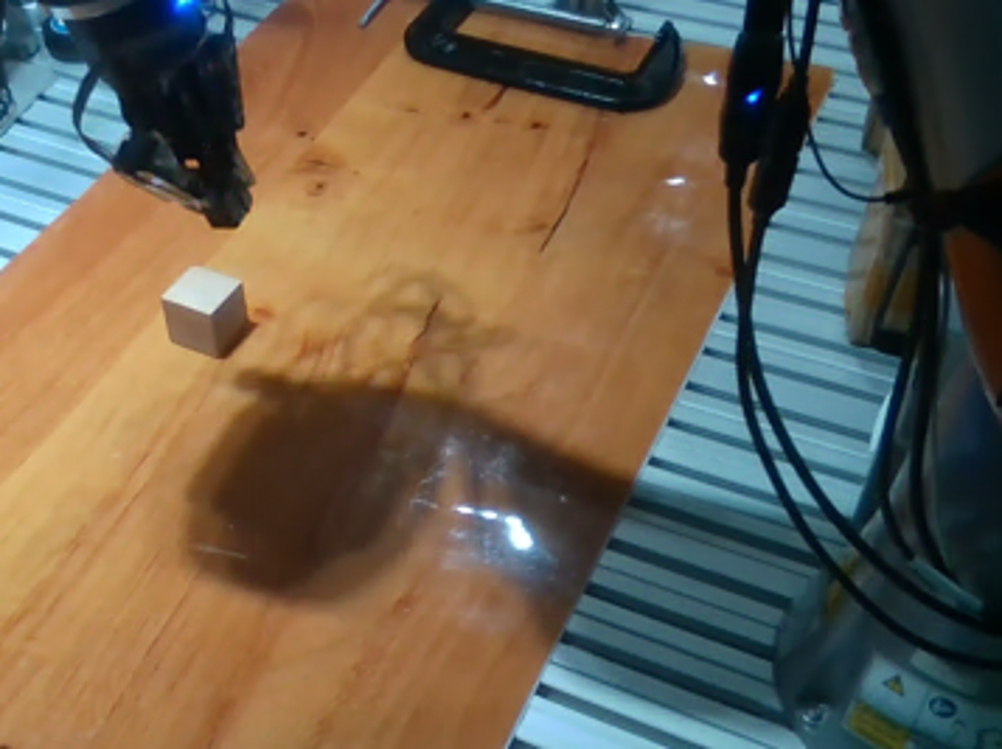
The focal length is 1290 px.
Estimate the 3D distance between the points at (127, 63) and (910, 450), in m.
0.483
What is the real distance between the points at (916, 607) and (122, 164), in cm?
51.0
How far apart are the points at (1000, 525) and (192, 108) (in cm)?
50.9
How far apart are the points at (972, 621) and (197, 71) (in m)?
0.535
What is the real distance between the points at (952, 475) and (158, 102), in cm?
49.0
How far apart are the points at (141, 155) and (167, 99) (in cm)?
3.9
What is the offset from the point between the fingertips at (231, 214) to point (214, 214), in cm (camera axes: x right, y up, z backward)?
-0.8, -0.5, 2.4
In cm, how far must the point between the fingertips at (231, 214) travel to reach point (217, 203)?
2.8
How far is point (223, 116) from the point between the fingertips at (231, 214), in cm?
7.1
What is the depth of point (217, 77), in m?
0.820
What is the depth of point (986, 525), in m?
0.664
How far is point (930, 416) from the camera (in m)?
0.694
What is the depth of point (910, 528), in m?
0.687
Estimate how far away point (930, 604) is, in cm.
68.0
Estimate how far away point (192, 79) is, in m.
0.781
